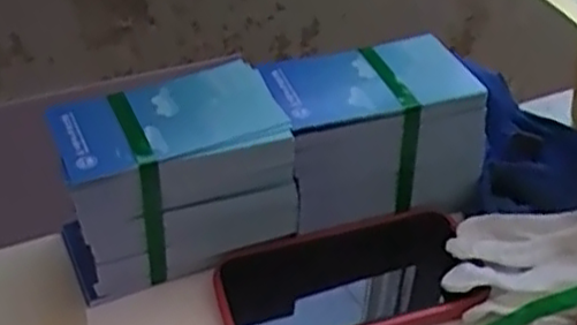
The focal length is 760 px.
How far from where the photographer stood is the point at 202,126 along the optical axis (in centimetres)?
47.8

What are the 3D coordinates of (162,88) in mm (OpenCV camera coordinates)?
(-84, -50, 504)

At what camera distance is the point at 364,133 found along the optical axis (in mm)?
498

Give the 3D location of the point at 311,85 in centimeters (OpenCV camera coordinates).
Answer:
(1.6, -5.3, 52.9)

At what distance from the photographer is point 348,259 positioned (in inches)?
22.54

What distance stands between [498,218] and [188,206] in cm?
20.9

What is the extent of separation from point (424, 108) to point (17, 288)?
294 mm

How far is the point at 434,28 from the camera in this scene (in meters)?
1.233

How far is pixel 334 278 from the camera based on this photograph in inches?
23.06

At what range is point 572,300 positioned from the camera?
18.42 inches

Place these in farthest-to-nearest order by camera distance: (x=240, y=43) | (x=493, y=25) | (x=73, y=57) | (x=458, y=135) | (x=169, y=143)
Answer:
1. (x=493, y=25)
2. (x=240, y=43)
3. (x=73, y=57)
4. (x=458, y=135)
5. (x=169, y=143)

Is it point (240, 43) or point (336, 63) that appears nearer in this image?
point (336, 63)

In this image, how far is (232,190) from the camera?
0.482 m

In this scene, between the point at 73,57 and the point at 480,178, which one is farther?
the point at 73,57

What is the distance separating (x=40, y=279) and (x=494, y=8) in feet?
3.145

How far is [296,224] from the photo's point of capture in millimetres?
521

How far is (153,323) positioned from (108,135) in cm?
12.3

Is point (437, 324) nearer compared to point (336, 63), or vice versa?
point (437, 324)

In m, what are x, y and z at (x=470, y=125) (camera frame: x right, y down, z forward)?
(0.125, -0.026, 0.523)

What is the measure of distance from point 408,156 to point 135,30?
0.572 m

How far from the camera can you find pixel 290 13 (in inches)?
43.22

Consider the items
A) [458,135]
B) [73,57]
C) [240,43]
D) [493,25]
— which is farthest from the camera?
[493,25]

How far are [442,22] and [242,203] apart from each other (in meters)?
0.831
